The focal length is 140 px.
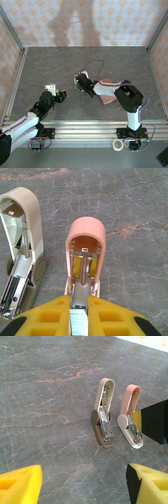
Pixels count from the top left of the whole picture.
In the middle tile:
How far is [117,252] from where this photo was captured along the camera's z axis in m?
0.140

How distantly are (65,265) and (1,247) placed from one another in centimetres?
7.2

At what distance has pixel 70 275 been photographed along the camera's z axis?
94mm

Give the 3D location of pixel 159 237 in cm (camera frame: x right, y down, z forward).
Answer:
(7.9, -1.5, 14.4)

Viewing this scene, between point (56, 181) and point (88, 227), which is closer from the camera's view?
point (88, 227)

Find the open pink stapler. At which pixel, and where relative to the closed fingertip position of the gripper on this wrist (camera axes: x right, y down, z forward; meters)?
(86, 241), offset (0.004, -0.040, -0.015)

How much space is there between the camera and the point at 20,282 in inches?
4.57

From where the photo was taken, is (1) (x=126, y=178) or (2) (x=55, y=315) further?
(1) (x=126, y=178)

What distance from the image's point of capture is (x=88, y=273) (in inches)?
3.86

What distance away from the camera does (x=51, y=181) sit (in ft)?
0.544

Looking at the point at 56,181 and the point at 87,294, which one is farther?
the point at 56,181

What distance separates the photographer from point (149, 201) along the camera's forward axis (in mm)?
156

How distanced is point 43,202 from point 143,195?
0.116 m

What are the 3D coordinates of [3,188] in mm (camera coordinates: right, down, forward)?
(-101, -79, 164)

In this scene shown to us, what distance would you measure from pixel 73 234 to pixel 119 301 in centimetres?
8.8

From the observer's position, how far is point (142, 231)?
0.146m

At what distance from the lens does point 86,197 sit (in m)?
0.158

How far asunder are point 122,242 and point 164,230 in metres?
0.047
